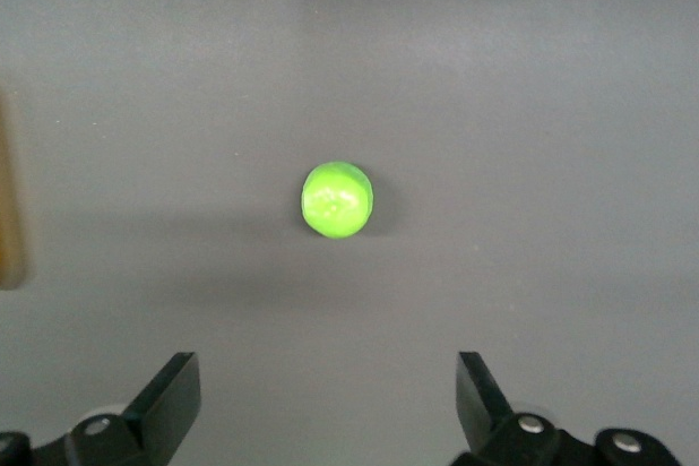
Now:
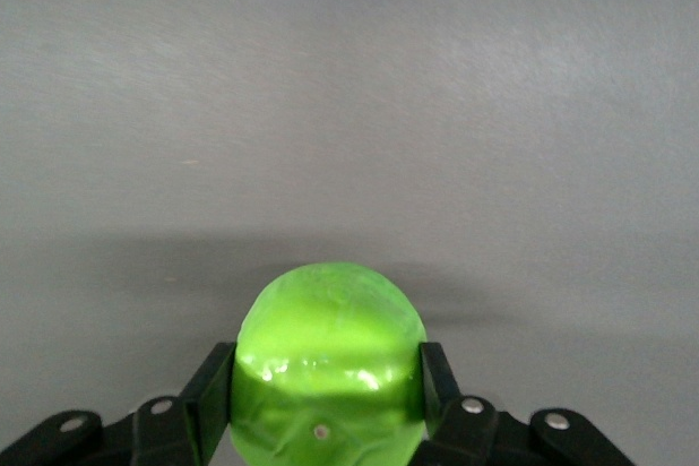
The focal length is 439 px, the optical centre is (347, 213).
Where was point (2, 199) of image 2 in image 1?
[154, 118]
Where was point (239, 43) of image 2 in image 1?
[265, 44]
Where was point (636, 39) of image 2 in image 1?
[445, 43]
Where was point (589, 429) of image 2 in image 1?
on the gripper
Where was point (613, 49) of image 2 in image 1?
[435, 48]
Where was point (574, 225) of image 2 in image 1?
[419, 130]
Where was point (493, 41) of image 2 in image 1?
[381, 44]
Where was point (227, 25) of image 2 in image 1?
[260, 36]
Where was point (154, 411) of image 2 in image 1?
on the gripper
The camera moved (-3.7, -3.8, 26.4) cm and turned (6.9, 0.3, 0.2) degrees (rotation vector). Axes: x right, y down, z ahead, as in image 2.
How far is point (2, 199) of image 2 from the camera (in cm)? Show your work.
In image 1: (154, 118)
Lens distortion: small
With the camera's turn undone = (154, 118) rotated by (-6.9, -0.3, -0.2) degrees = (155, 173)
Parallax in x = 155 - 2 = 153 px
Pixels from centre = 155 - 347 = -192 px
Depth = (focal length * move right - pixels from centre * move ahead) / parallax = (439 * (-3.7) - (-192) * 26.4) / 153 = (-1624.3 - (-5068.8)) / 153 = 3444.5 / 153 = 22.5 cm
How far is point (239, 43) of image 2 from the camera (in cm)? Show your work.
In image 1: (265, 44)
Lens distortion: small
With the camera's turn undone = (265, 44) rotated by (-6.9, -0.3, -0.2) degrees = (265, 102)
Parallax in y = 102 - 43 = 59 px
Pixels from centre = 102 - 213 = -111 px
Depth = (focal length * move down - pixels from centre * move ahead) / parallax = (439 * (-3.8) - (-111) * 26.4) / 59 = (-1668.2 - (-2930.4)) / 59 = 1262.2 / 59 = 21.4 cm
